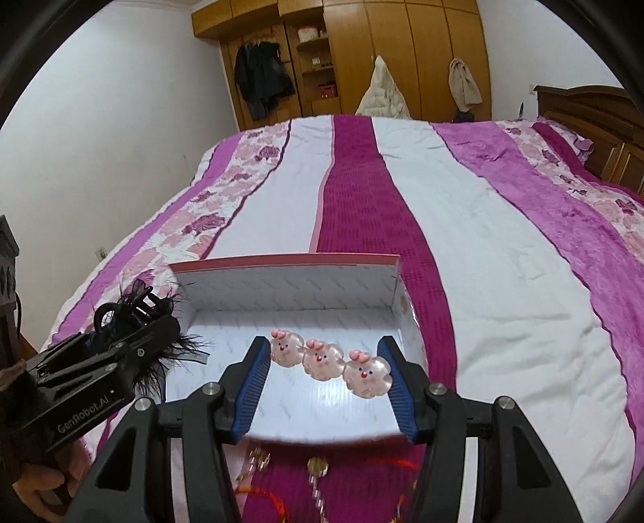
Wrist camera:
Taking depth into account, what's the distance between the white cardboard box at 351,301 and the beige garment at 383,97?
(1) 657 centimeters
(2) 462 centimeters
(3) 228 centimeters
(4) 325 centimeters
(3) 228 centimeters
